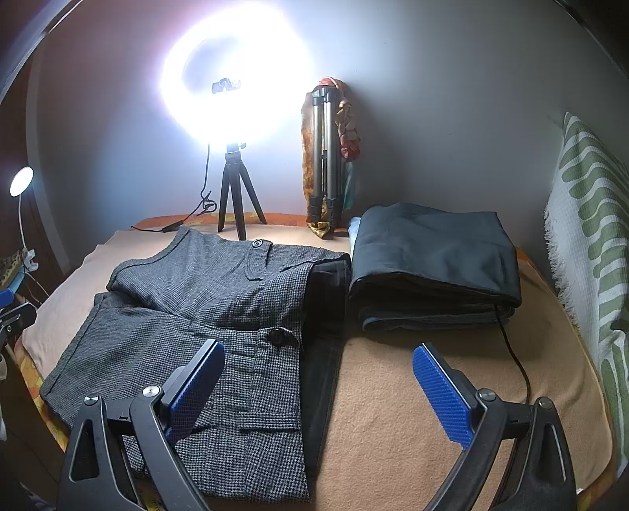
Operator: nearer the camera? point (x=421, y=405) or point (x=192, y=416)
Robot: point (x=192, y=416)
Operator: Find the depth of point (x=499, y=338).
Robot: ~0.271 metres
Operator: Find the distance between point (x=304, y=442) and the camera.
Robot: ~0.184 metres
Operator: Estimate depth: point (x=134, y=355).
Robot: ~0.216 metres
